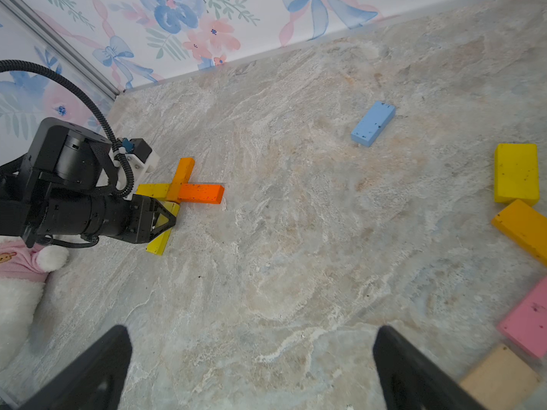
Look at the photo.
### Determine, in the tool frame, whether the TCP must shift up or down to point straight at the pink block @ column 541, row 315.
Down.

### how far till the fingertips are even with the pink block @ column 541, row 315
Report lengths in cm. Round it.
9 cm.

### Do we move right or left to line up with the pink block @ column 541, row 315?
Right.

